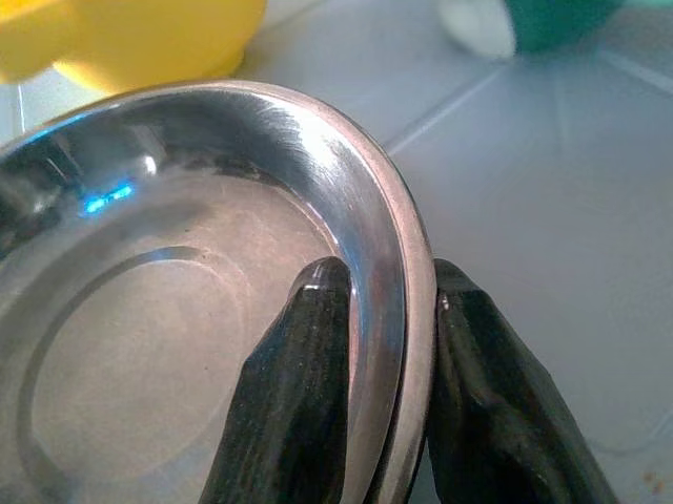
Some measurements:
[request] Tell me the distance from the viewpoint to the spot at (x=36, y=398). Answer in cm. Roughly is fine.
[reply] 13 cm.
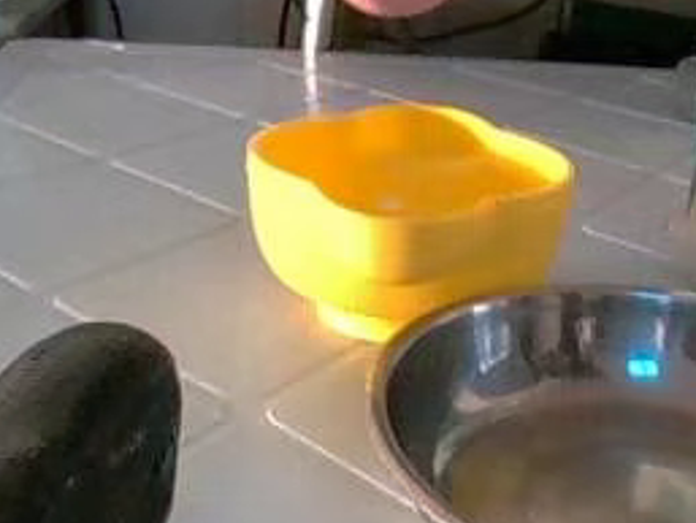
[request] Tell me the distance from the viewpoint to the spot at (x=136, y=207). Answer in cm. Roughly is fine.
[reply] 48 cm.
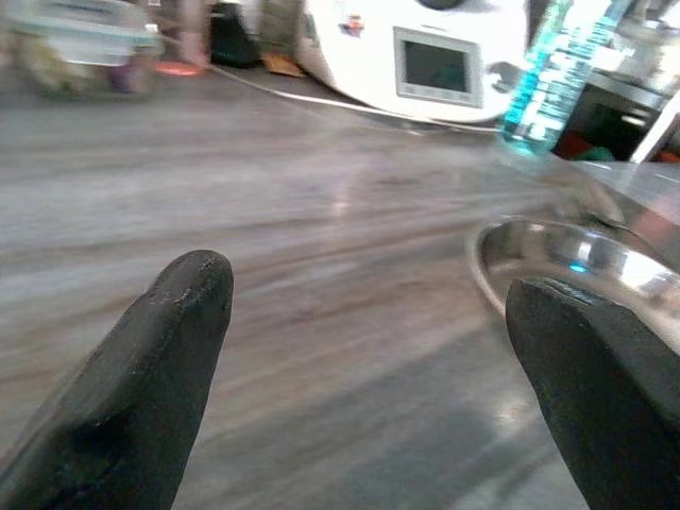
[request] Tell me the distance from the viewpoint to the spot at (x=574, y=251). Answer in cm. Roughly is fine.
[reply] 30 cm.
